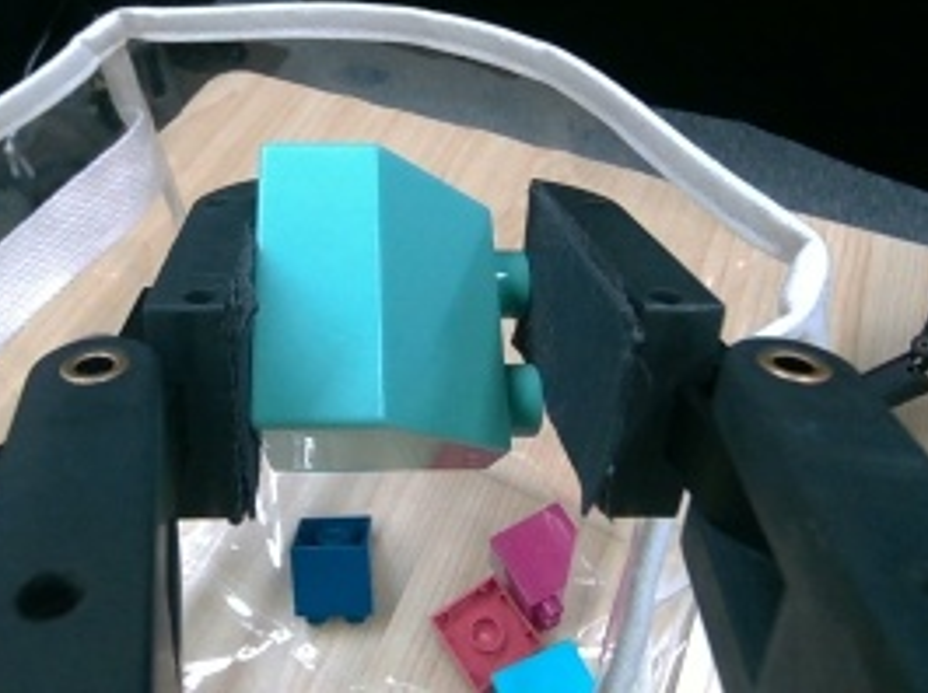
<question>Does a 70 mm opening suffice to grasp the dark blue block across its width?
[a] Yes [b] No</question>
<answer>a</answer>
